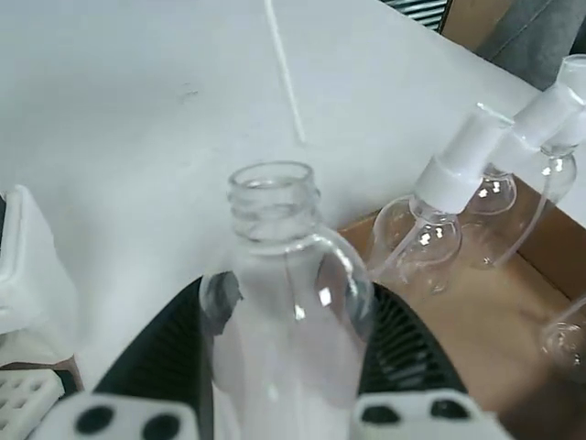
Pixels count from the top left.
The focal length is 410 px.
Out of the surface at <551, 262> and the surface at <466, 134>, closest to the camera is the surface at <466, 134>.
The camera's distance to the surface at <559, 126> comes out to 18.3 centimetres.
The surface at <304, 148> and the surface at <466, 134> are 21.5 centimetres apart.
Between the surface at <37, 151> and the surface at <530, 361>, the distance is 37.0 centimetres.
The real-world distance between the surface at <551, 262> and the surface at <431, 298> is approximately 8.7 centimetres.
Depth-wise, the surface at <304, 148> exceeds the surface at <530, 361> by 10.4 centimetres.
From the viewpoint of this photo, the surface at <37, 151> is 31.2 centimetres away.
